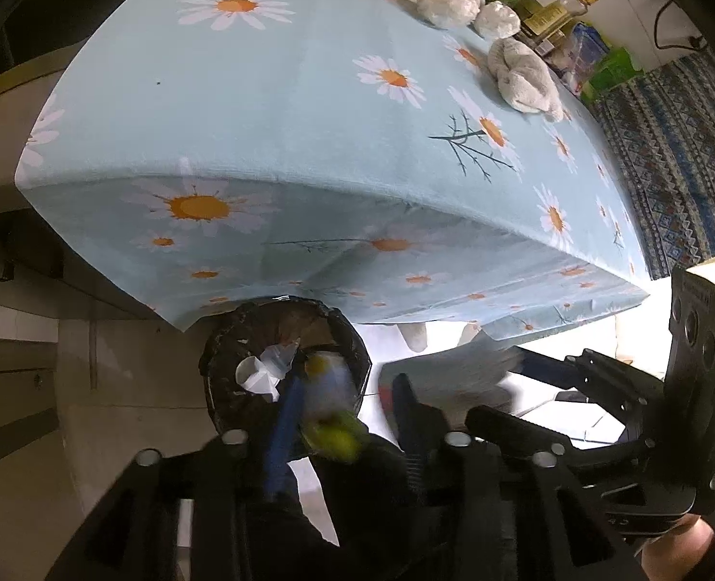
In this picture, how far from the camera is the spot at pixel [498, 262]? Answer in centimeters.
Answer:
20.5 cm
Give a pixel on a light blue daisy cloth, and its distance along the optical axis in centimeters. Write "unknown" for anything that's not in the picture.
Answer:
[298, 106], 10.0 cm
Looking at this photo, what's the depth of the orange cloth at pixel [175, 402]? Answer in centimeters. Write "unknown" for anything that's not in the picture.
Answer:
unknown
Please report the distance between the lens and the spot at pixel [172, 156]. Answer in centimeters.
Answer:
7.7 cm
